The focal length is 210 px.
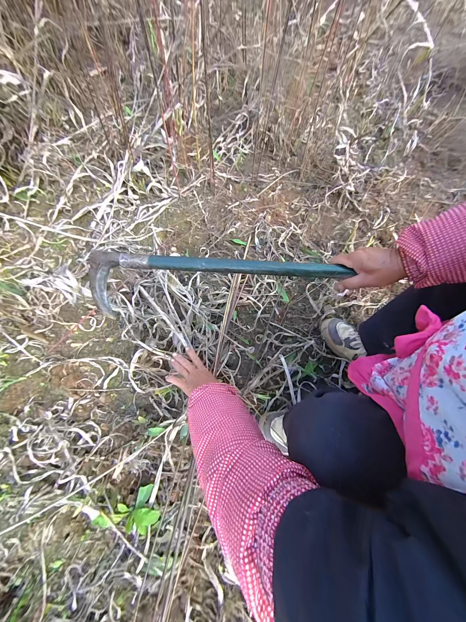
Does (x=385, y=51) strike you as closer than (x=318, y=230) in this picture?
No

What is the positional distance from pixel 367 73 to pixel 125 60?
3.927 feet

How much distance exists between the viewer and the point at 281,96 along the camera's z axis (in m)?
0.773

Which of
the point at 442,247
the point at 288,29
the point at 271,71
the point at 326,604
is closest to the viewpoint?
the point at 326,604

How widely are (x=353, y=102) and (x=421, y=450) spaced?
56.92 inches

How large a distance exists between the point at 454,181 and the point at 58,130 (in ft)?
5.587

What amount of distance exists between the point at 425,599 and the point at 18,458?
32.54 inches

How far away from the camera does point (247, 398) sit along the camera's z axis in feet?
1.912

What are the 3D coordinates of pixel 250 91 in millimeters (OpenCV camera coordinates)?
(68, -834, 803)

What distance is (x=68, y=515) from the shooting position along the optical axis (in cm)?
49.6

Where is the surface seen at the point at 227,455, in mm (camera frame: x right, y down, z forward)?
(-7, 183, 268)

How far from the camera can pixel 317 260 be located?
0.743 metres

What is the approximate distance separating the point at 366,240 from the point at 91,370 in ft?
3.237

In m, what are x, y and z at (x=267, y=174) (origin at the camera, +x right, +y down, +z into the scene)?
(0.144, -0.564, 0.873)

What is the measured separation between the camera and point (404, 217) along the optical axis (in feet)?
2.579

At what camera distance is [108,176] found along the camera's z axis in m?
0.844

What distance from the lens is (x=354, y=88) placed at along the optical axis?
1.008m

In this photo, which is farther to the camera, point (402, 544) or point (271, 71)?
point (271, 71)

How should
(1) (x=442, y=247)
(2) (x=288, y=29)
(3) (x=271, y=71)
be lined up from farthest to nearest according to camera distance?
(3) (x=271, y=71), (2) (x=288, y=29), (1) (x=442, y=247)

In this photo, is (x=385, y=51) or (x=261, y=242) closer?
(x=261, y=242)

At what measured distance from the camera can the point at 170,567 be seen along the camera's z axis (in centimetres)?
47.0

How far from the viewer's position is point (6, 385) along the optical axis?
0.603 metres

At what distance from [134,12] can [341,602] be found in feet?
6.982
